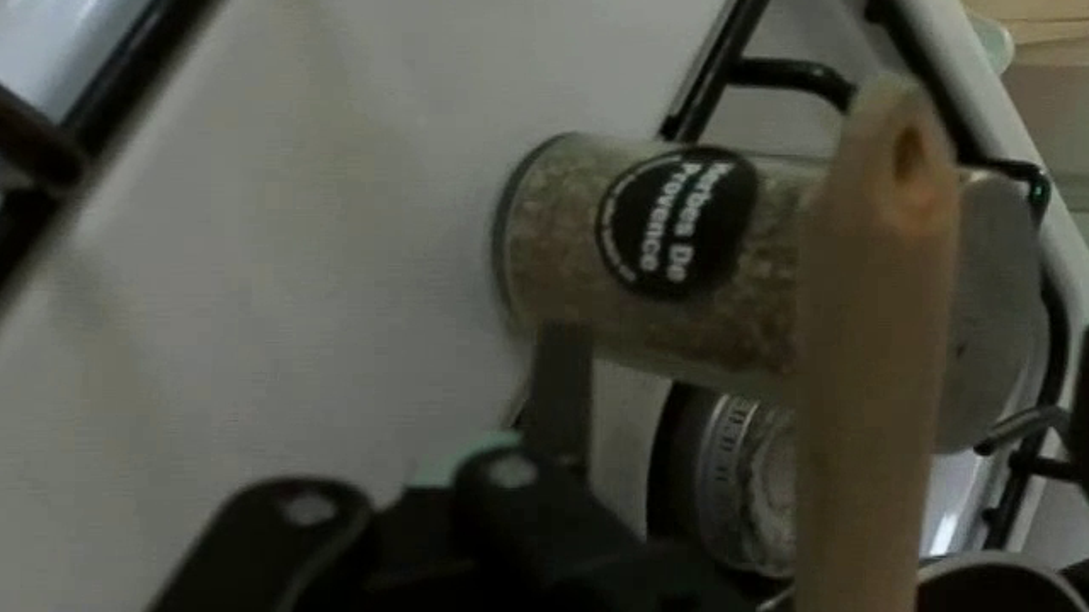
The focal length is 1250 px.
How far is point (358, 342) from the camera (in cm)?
21.7
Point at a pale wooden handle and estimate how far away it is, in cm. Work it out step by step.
Pixel: (878, 369)
Endpoints: (796, 365), (945, 375)
Span in the image = √((945 − 796)² + (375 − 365)²) = 149 px
Actual span ≈ 1.9 cm
Depth = focal length × actual span ÷ span in the image = 1250 × 1.9 ÷ 149 = 15.9 cm
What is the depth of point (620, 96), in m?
0.26
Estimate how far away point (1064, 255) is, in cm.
43.0
